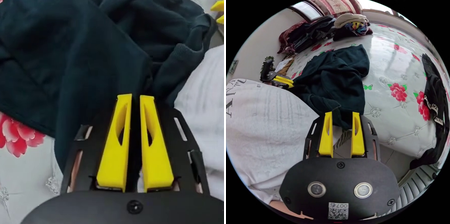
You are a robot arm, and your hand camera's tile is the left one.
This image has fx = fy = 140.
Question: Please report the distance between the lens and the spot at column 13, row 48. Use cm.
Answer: 21 centimetres

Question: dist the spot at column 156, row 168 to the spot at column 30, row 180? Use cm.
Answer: 26 centimetres

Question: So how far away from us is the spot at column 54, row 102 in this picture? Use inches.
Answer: 9 inches

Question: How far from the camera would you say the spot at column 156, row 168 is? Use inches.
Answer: 3 inches

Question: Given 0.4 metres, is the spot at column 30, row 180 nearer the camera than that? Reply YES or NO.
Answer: YES

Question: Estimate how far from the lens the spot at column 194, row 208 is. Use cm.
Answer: 4 centimetres

